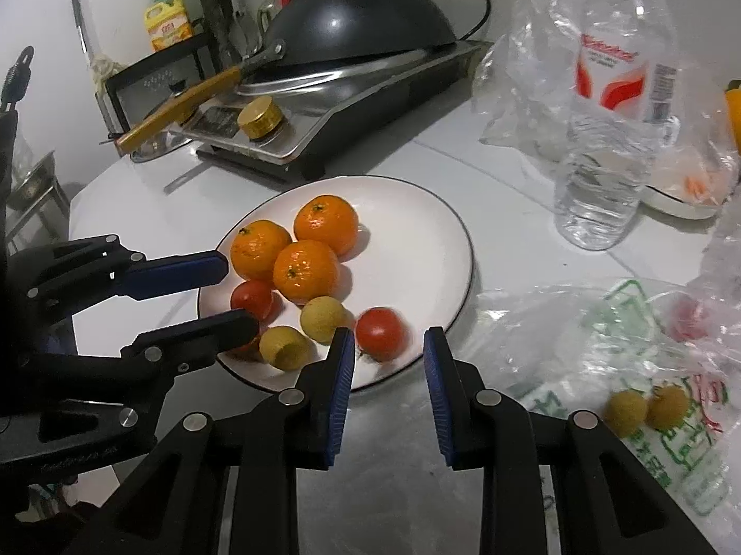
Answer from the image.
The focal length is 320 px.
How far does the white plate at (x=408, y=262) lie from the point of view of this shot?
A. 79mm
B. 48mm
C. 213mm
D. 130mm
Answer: C
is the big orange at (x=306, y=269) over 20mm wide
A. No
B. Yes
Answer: B
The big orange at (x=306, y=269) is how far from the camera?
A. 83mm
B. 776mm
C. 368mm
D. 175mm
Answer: D
